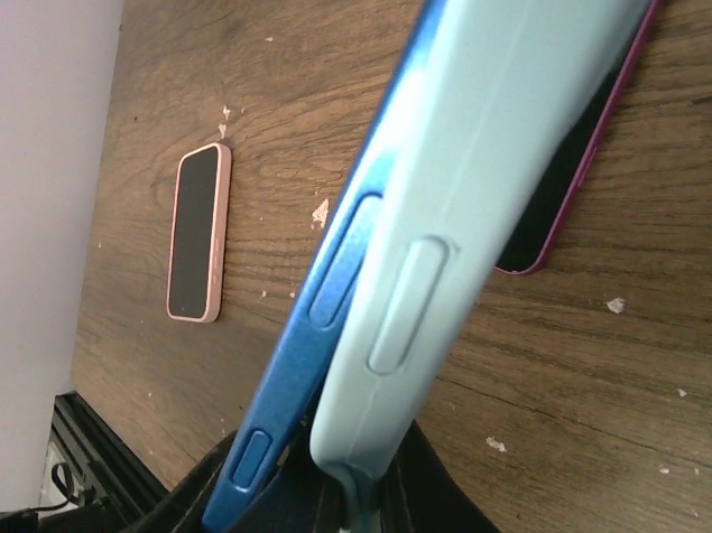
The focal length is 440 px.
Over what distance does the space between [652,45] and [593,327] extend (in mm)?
109

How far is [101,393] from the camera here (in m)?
0.53

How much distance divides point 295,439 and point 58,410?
0.76 metres

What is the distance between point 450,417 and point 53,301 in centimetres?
67.2

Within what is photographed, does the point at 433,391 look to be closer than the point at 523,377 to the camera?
No

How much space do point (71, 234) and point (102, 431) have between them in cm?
31.1

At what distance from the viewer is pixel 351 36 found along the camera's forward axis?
0.28 m

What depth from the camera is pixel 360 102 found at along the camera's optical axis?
269mm

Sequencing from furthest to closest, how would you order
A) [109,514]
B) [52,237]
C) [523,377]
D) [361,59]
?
[52,237] > [109,514] > [361,59] > [523,377]

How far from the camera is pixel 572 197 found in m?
0.17

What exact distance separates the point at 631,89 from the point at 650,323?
0.09 metres

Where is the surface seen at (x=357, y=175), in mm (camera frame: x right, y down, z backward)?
(0, -10, -47)

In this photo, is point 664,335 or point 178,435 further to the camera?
point 178,435

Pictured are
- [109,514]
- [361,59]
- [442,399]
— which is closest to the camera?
[442,399]

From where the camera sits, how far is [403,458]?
6.6 cm

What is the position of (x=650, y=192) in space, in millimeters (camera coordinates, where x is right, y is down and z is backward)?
(108, -27, -159)

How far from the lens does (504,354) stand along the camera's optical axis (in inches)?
7.55

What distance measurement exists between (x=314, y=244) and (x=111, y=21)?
2.101 ft

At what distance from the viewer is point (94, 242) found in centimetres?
61.0

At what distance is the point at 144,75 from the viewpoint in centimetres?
54.0

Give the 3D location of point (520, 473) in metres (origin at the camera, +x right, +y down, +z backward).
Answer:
(0.069, 0.087, -0.182)

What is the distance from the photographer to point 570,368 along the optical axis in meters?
0.17

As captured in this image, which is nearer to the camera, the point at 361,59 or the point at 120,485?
the point at 361,59
